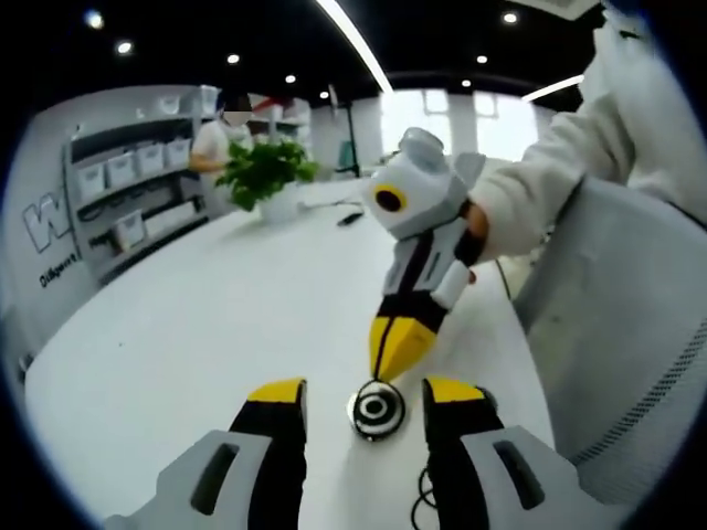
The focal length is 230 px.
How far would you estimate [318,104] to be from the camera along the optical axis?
14.058 ft

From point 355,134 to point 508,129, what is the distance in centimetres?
346.9

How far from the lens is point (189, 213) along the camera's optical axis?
2033mm

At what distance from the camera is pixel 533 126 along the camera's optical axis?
3.362 meters

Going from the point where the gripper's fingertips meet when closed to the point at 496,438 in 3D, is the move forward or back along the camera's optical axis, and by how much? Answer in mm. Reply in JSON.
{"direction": "back", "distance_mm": 65}

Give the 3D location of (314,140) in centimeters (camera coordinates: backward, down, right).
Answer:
(-463.3, -291.1, -103.4)

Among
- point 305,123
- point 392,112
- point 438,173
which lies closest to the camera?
point 438,173

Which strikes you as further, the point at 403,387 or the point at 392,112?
the point at 392,112

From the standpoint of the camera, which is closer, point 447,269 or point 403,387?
point 447,269

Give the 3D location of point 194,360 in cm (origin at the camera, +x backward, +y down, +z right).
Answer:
(-22.1, 11.1, -20.3)

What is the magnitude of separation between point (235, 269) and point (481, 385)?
18.66 inches

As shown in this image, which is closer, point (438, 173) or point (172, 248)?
point (438, 173)

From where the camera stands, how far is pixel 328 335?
256mm

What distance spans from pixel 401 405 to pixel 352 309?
156 mm

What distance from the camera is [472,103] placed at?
3682 millimetres

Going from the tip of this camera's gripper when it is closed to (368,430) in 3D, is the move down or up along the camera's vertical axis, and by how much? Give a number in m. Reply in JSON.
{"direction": "down", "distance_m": 0.053}

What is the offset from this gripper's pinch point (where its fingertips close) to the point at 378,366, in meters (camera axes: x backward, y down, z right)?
(-0.043, 0.010, 0.009)

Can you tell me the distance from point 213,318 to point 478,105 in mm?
5662

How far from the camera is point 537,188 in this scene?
18.6cm

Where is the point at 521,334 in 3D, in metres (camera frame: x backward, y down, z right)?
(-0.212, 0.071, 0.181)

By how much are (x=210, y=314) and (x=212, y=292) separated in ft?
0.254

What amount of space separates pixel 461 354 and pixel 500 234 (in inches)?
4.89

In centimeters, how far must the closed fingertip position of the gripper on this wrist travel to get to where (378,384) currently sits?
8.6

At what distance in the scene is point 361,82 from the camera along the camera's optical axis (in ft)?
12.822

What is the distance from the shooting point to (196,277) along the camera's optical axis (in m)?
0.439

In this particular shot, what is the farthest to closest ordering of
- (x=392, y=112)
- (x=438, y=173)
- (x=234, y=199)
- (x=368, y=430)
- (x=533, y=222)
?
(x=392, y=112) > (x=234, y=199) > (x=533, y=222) > (x=438, y=173) > (x=368, y=430)

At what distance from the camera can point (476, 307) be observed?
0.268 meters
